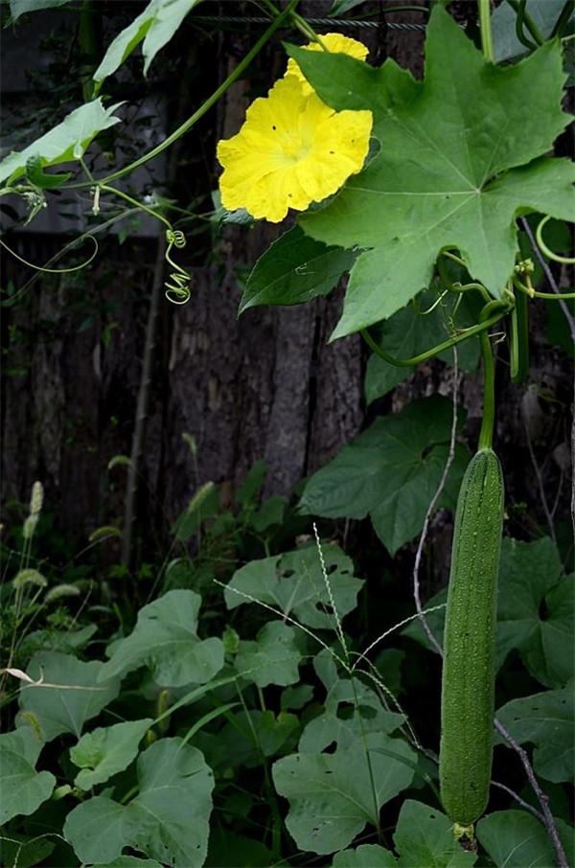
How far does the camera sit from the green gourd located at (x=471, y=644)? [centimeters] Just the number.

102.2

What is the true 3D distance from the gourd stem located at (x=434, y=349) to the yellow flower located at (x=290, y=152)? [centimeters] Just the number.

16.7

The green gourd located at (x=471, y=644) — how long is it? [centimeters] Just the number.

26.3

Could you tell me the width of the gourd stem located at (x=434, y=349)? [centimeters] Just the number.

0.5

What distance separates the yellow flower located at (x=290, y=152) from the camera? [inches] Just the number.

36.7

